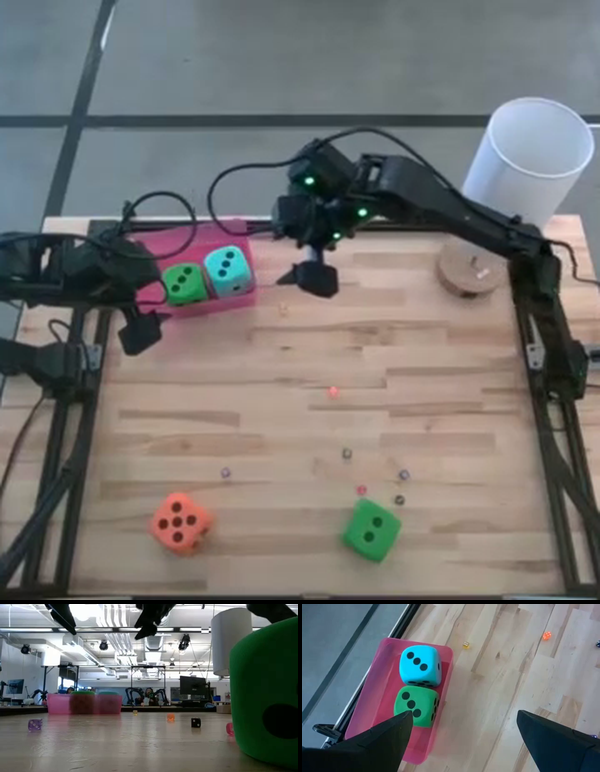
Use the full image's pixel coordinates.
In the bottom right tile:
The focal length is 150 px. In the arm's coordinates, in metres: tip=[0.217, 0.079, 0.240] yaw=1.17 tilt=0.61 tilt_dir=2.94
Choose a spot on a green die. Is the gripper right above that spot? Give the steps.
Green die: pixel (417, 705)
Spot straight below the gripper: (472, 724)
Error right in the image ≈ -0.104 m
Error up in the image ≈ 0.036 m
Image right, in the arm's axes = (cos(yaw), sin(yaw)) = (cos(1.17), sin(1.17)) = (0.390, 0.921)
Image up, in the arm's axes = (-sin(yaw), cos(yaw)) = (-0.921, 0.390)
Move = error right · image right + error up · image up = -0.104 · (0.390, 0.921) + 0.036 · (-0.921, 0.390) = (-0.074, -0.082) m
New position = tip + move = (0.217, 0.079) + (-0.074, -0.082) = (0.143, -0.003) m
Length of the move = √((-0.074)² + (-0.082)²) = 0.110 m
Lined up (within 0.02 m)? 0.110 ≥ 0.02, so no
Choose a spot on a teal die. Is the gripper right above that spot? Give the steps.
Teal die: pixel (419, 665)
Spot straight below the gripper: (472, 724)
Error right in the image ≈ -0.105 m
Error up in the image ≈ 0.120 m
Image right, in the arm's axes = (cos(yaw), sin(yaw)) = (cos(1.17), sin(1.17)) = (0.390, 0.921)
Image up, in the arm's axes = (-sin(yaw), cos(yaw)) = (-0.921, 0.390)
Move = error right · image right + error up · image up = -0.105 · (0.390, 0.921) + 0.120 · (-0.921, 0.390) = (-0.151, -0.050) m
New position = tip + move = (0.217, 0.079) + (-0.151, -0.050) = (0.066, 0.029) m
Length of the move = √((-0.151)² + (-0.050)²) = 0.159 m
Lined up (within 0.02 m)? 0.159 ≥ 0.02, so no
